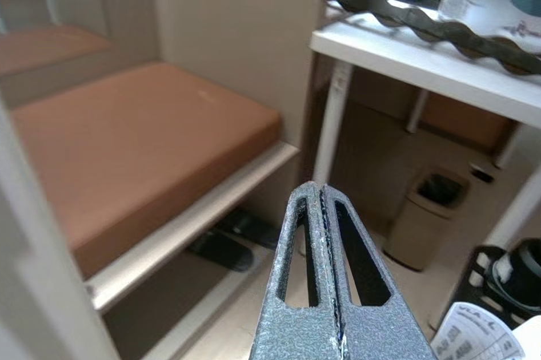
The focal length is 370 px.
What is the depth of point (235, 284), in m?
1.054
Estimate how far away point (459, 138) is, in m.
1.796
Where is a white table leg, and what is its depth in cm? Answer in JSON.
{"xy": [344, 67], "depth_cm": 80.7}
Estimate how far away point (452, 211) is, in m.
1.049
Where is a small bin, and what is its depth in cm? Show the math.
Position in the image: (437, 193)
Opposite edges: (400, 262), (449, 171)
Span in the image = √((449 - 400)² + (262 - 171)²) = 103 px
Actual span ≈ 33.5 cm
Distance from the camera = focal length × actual span / span in the image = 370 × 33.5 / 103 = 120.3 cm
